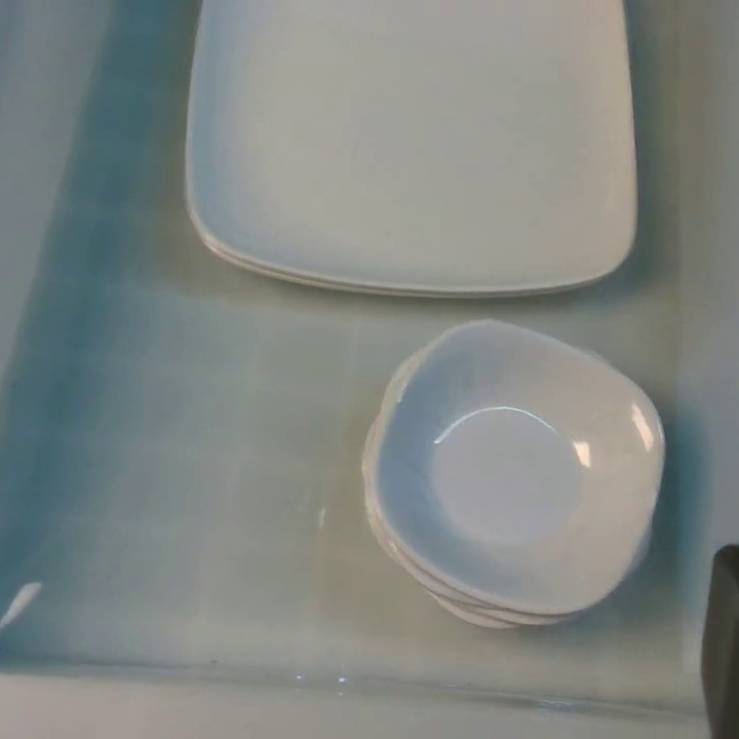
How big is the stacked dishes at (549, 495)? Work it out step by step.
Actual size ~ 13.0 cm
Opposite edges: (373, 424), (649, 536)
Size in the image = sqrt((649 - 373)**2 + (536 - 424)**2) = 298 px
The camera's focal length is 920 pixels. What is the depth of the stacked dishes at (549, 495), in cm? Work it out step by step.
Distance = focal length * actual size / size in the image = 920 * 13.0 / 298 = 40.1 cm
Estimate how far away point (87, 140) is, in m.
0.494
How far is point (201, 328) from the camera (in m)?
0.465
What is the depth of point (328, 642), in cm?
41.9
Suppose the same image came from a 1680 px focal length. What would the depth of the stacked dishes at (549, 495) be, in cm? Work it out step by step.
Distance = focal length * actual size / size in the image = 1680 * 13.0 / 298 = 73.3 cm
